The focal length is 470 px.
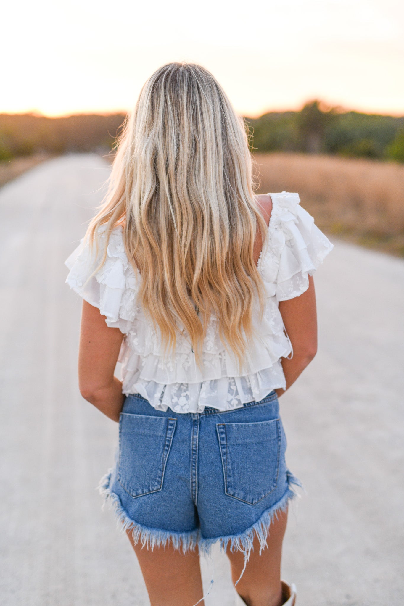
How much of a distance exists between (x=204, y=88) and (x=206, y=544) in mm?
1161

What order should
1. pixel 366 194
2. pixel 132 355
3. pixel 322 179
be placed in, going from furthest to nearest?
pixel 322 179 → pixel 366 194 → pixel 132 355

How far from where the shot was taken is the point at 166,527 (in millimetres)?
1215

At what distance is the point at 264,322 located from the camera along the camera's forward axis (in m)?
1.29

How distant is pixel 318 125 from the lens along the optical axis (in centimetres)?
3906

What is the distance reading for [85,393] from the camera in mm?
1321

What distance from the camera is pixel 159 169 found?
44.9 inches

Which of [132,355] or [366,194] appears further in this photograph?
[366,194]

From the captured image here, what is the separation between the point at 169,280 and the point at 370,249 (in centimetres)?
709

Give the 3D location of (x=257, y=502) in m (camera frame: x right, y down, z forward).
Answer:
(0.14, 0.52, 1.23)

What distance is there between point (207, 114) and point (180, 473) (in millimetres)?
885

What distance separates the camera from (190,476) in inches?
46.3

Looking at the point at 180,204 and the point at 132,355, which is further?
the point at 132,355

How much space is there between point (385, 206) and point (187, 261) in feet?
30.8

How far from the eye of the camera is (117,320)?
1.21 metres

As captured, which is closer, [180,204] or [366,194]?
[180,204]

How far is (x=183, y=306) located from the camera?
1.17m

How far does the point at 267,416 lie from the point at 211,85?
86 centimetres

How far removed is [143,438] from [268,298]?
0.50 metres

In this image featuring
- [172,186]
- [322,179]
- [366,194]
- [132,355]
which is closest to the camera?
[172,186]

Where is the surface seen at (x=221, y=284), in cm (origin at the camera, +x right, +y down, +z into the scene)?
(5, -5, 118)

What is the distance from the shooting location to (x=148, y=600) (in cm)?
197

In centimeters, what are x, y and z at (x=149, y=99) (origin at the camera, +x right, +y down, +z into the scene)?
(-13, -50, 116)
